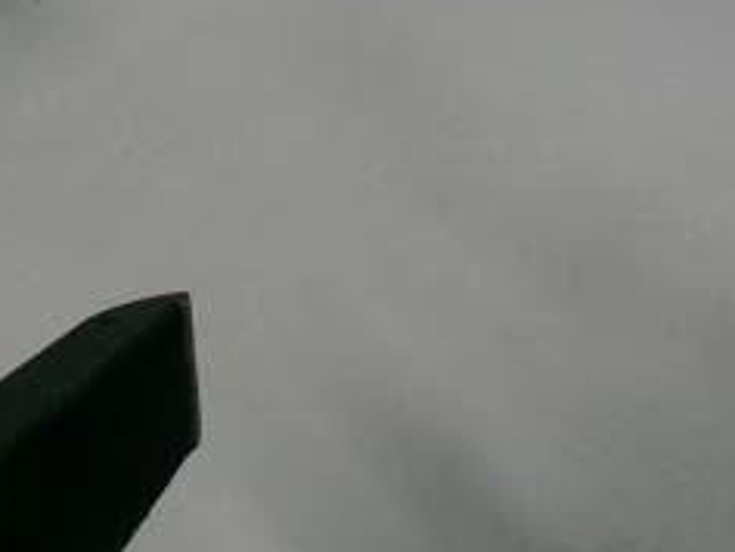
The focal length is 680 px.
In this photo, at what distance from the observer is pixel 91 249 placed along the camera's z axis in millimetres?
239

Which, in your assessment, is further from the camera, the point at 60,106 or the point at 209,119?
the point at 60,106

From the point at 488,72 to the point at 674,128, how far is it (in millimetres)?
67

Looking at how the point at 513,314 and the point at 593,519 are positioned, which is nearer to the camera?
the point at 593,519

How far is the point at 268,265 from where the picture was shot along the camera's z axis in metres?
0.208

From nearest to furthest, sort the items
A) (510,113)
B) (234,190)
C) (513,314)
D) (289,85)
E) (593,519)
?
(593,519) < (513,314) < (510,113) < (234,190) < (289,85)

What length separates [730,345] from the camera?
14.4cm

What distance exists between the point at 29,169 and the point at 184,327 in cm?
21.9

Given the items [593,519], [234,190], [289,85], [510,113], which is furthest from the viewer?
[289,85]

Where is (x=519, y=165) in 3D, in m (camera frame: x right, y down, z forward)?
(0.045, -0.033, 0.195)

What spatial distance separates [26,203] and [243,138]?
88 millimetres

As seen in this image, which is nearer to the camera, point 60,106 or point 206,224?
point 206,224

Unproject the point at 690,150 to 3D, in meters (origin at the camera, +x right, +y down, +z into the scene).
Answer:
(0.089, -0.035, 0.176)

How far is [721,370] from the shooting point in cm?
14.2

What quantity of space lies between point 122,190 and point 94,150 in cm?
3.2

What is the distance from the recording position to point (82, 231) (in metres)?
0.246

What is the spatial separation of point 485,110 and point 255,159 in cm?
8.0

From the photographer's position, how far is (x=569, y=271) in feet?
0.557

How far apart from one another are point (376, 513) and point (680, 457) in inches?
2.66

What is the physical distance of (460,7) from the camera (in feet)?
0.811

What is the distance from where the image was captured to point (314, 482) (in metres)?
0.163

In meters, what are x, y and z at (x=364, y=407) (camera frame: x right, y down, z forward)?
(0.000, 0.033, 0.169)

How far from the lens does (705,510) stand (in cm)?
12.8
